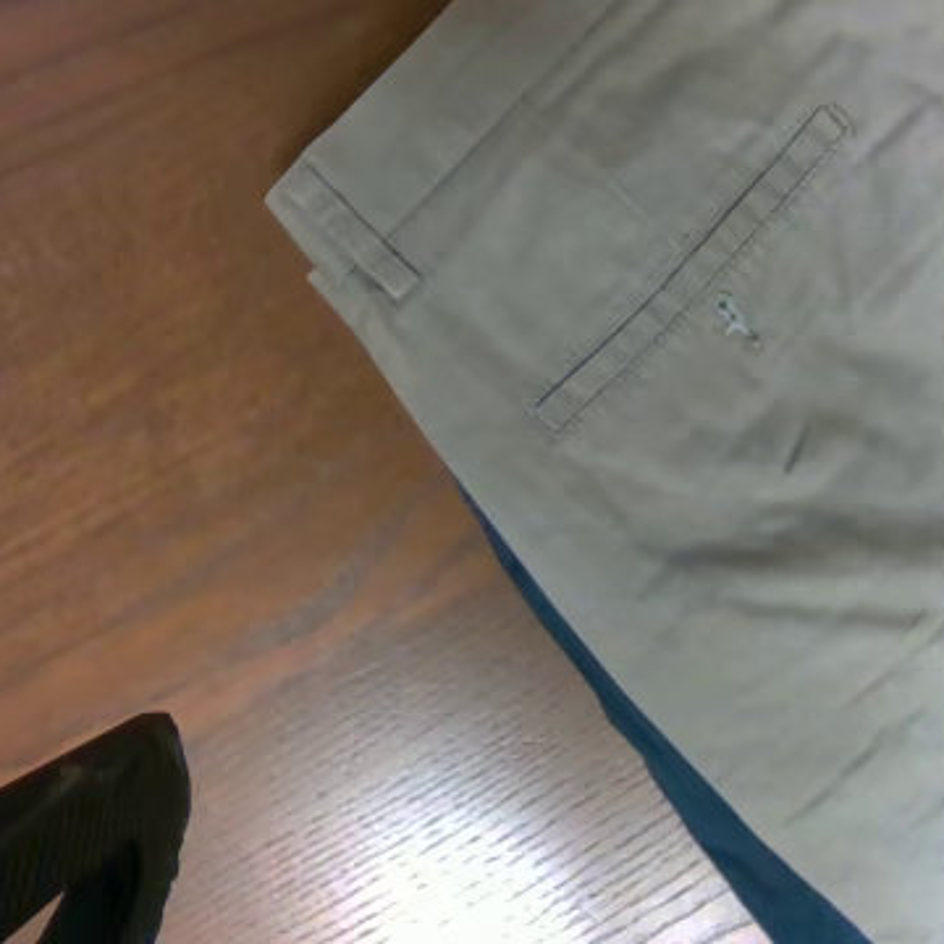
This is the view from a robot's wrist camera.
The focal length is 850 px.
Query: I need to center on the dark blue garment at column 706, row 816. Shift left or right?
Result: Right
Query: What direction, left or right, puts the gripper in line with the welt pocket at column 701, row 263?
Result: Right
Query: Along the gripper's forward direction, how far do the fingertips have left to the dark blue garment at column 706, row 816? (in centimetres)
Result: ~15.2 centimetres
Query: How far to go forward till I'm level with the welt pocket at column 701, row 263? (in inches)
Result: ~8.0 inches
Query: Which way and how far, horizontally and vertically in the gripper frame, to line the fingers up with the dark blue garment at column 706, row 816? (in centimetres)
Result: Right 3.8 centimetres / down 16.7 centimetres
